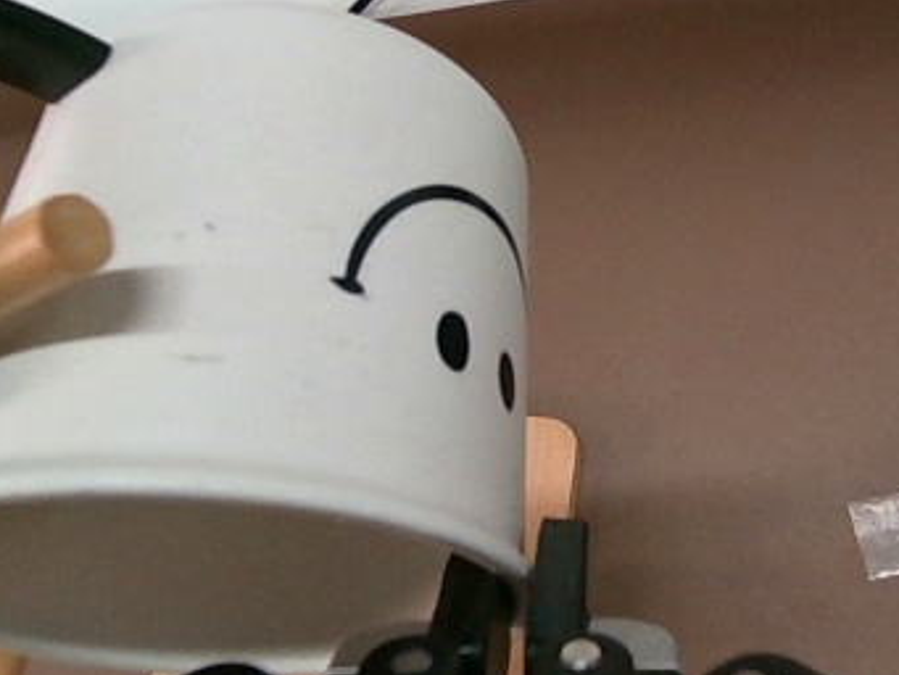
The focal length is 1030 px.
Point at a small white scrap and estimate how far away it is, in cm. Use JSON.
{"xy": [887, 528], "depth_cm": 39.7}
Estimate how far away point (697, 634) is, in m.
0.392
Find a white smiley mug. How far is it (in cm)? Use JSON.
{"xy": [230, 449], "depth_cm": 11.5}
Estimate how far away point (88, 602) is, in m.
0.163
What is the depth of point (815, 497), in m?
0.406
